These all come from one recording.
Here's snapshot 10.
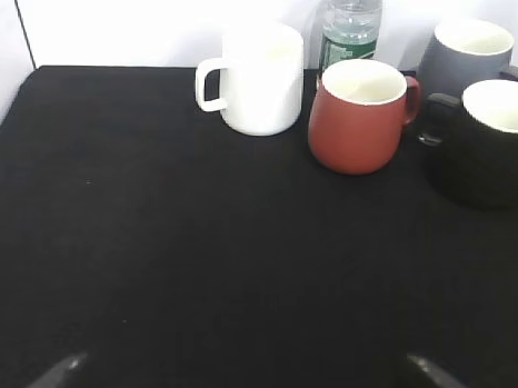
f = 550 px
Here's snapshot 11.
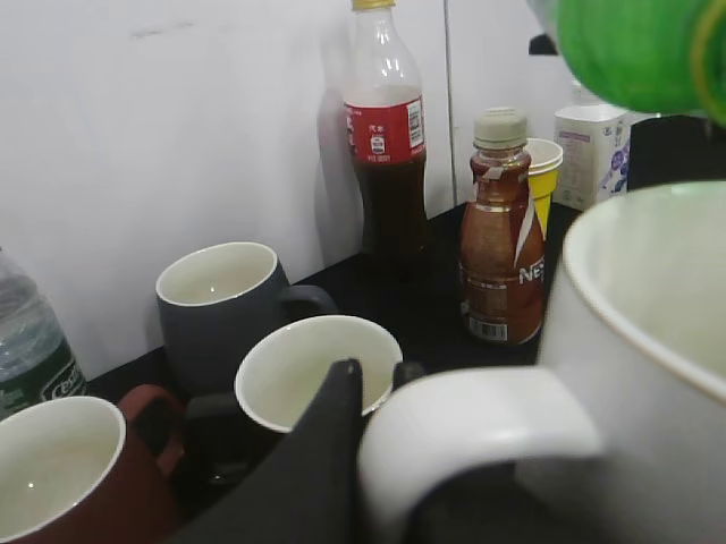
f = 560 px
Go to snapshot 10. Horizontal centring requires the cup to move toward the left.
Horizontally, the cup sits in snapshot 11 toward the left.
